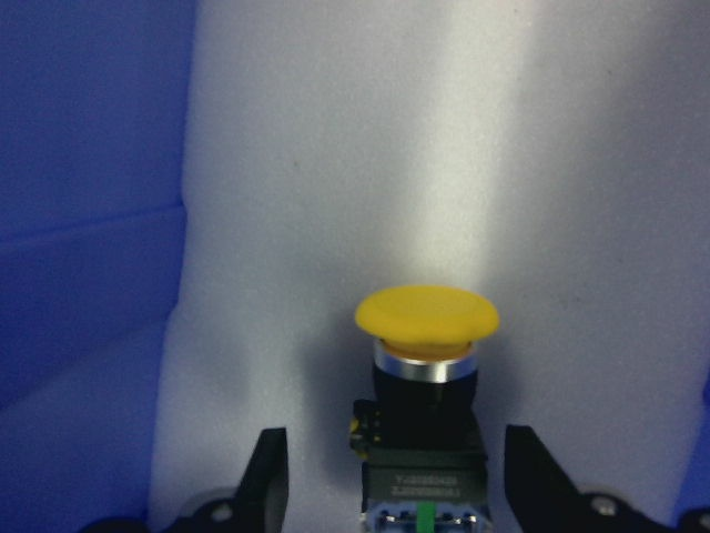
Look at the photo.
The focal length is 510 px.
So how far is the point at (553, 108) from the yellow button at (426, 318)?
about 7.5cm
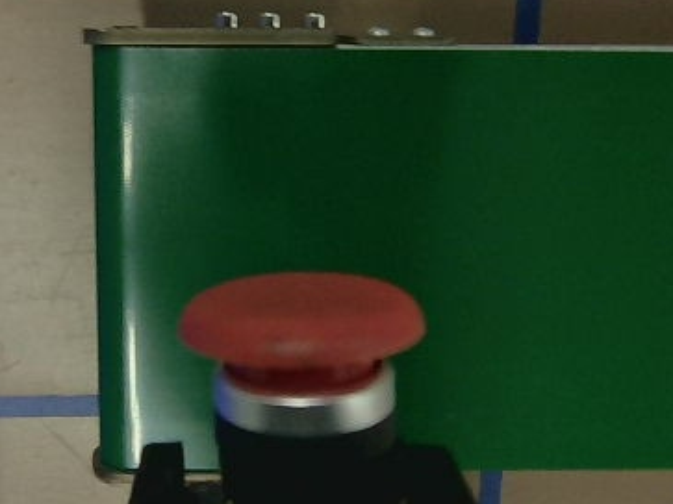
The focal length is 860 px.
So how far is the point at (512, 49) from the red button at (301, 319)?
about 13.4cm
